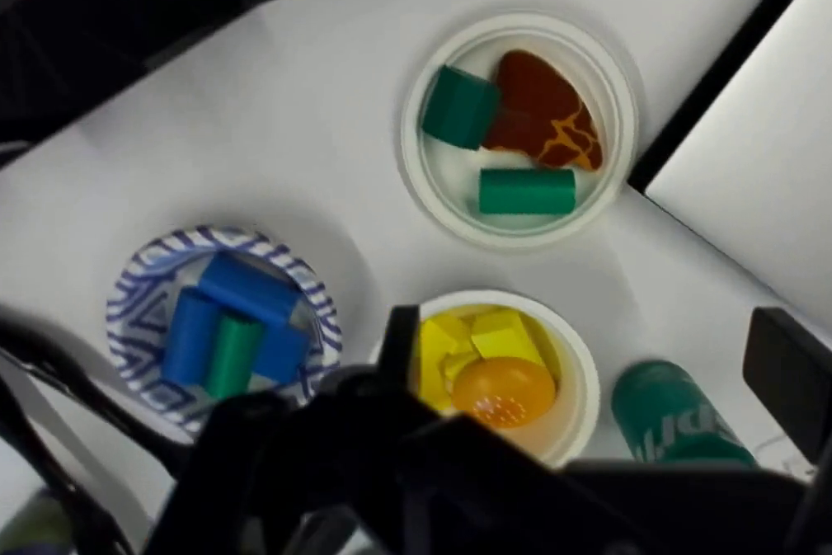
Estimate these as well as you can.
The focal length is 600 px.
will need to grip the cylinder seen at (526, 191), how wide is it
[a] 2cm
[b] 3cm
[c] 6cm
b
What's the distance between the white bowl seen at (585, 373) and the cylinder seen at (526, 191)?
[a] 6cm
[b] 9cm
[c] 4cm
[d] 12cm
d
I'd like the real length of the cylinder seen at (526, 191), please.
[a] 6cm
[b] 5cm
a
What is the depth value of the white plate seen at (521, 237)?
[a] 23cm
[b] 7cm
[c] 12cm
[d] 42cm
d
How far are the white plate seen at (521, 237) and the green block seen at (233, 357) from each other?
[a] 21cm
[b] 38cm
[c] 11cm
a
